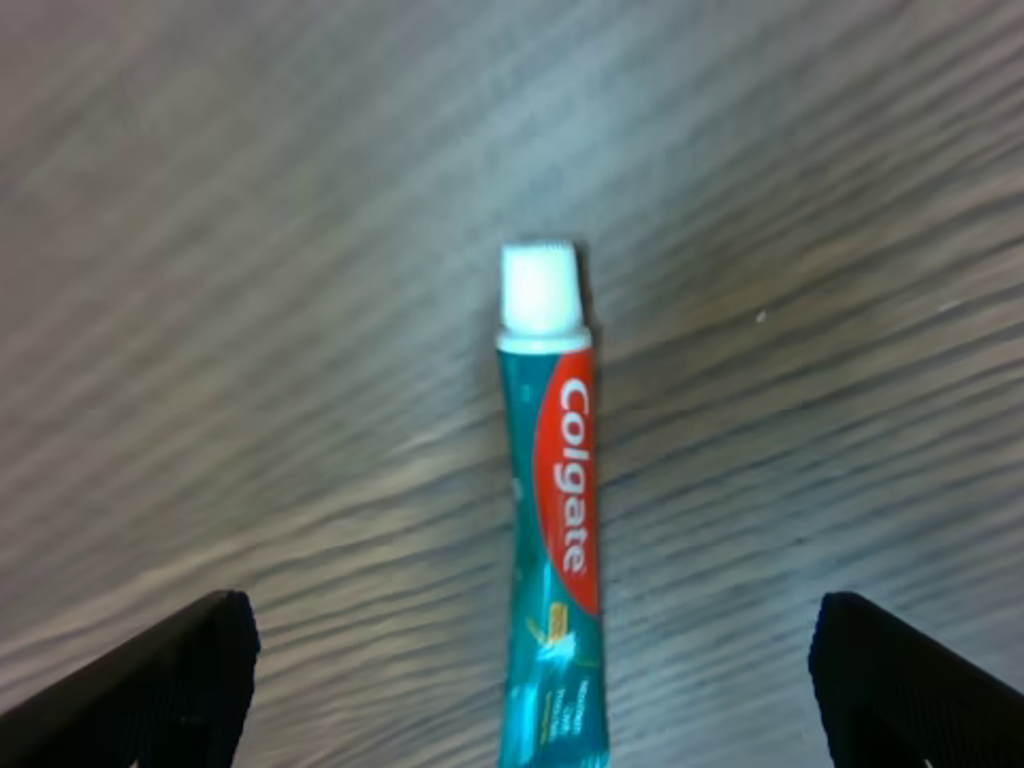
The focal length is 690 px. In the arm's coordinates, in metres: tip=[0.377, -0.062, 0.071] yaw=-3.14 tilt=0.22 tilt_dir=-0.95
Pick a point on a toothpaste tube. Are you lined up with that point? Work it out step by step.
Toothpaste tube: pixel (555, 737)
Where the gripper would land: (560, 466)
Error right in the image ≈ 0.000 m
Error up in the image ≈ -0.079 m
Image right, in the arm's axes = (cos(yaw), sin(yaw)) = (cos(-3.14), sin(-3.14)) = (-1.000, -0.002)
Image up, in the arm's axes = (-sin(yaw), cos(yaw)) = (0.002, -1.000)
Move = error right × image right + error up × image up = 0.000 × (-1.000, -0.002) + (-0.079) × (0.002, -1.000) = (0.000, 0.079) m
New position = tip + move = (0.377, -0.062) + (0.000, 0.079) = (0.377, 0.017) m
Distance to move = √(0.000² + 0.079²) = 0.079 m
Lined up (within 0.02 m)? 0.079 ≥ 0.02, so no
